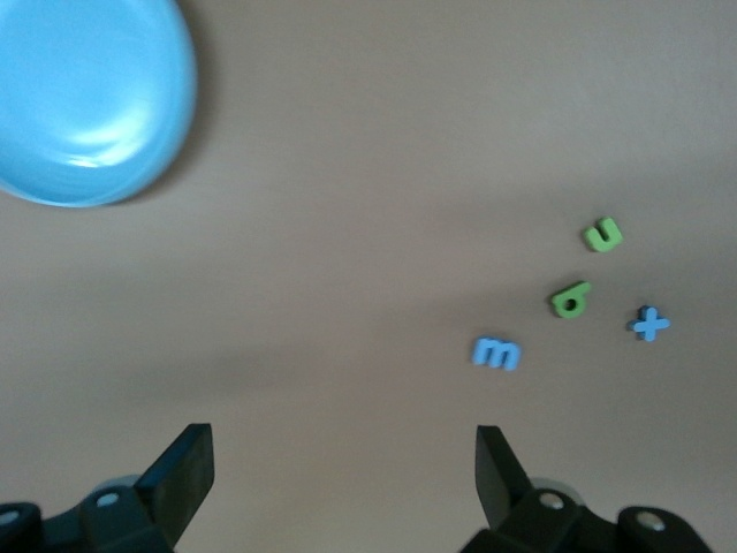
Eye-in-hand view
the small green U-shaped letter at (602, 236) width: 1.1 inches
distance between the small green U-shaped letter at (602, 236) and the blue cross at (648, 323): 3.3 inches
